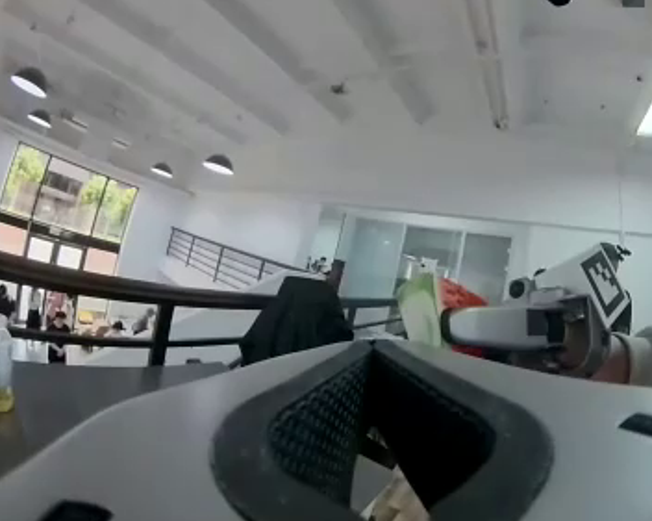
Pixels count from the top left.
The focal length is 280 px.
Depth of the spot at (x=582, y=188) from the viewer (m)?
2.30 m
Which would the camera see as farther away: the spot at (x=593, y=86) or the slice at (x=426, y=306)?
the spot at (x=593, y=86)
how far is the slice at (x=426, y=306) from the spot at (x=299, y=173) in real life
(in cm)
520 cm
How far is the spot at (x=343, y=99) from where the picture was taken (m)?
3.83 m
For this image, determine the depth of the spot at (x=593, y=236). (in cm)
224 cm
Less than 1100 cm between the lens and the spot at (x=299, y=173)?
yes
